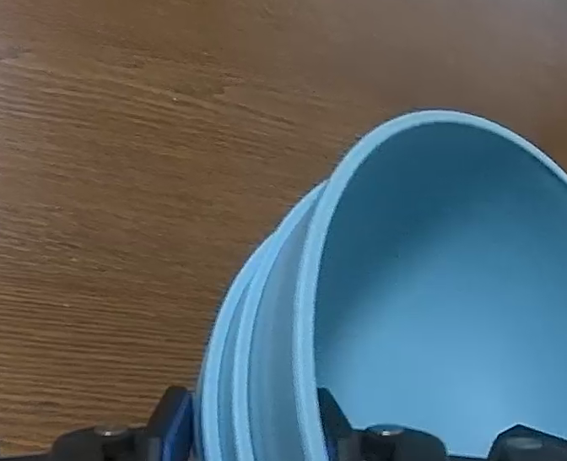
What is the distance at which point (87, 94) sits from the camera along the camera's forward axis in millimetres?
319

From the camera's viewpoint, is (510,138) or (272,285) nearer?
(272,285)

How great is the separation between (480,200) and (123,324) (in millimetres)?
148

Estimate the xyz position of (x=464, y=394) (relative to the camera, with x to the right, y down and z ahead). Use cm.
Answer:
(6.3, 5.6, 20.6)

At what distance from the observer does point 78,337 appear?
239 millimetres

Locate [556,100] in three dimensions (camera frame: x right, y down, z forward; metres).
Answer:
(0.256, -0.122, 0.542)

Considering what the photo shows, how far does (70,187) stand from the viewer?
0.920ft

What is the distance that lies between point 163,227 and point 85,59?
121 millimetres

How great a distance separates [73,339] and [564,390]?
18.5 cm

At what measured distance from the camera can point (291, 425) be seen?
0.101 meters

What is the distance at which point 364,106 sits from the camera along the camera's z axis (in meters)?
0.406

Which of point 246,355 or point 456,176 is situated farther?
point 456,176

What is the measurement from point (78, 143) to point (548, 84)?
45.0 centimetres

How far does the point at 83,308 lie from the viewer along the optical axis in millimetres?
247

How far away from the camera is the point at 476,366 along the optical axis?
209 millimetres

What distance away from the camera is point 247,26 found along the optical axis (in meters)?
0.412

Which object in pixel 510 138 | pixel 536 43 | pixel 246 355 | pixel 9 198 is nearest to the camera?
pixel 246 355

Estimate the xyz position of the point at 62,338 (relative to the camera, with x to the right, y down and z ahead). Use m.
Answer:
(-0.087, 0.043, 0.236)

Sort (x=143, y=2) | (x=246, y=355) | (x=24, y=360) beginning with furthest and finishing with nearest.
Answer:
(x=143, y=2) → (x=24, y=360) → (x=246, y=355)

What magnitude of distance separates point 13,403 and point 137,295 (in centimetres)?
7.1

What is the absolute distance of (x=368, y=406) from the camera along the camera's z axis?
0.196 meters

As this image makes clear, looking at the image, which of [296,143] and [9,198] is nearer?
[9,198]

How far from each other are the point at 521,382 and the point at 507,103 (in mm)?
346
